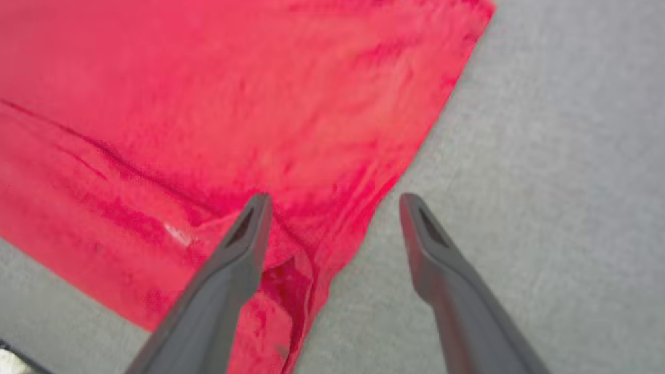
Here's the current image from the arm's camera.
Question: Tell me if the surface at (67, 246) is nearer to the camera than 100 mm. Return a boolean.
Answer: false

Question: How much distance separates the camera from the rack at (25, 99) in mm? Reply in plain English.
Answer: The camera can't see the rack from here.

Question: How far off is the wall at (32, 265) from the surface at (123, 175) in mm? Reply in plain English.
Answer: I can't see the wall here.

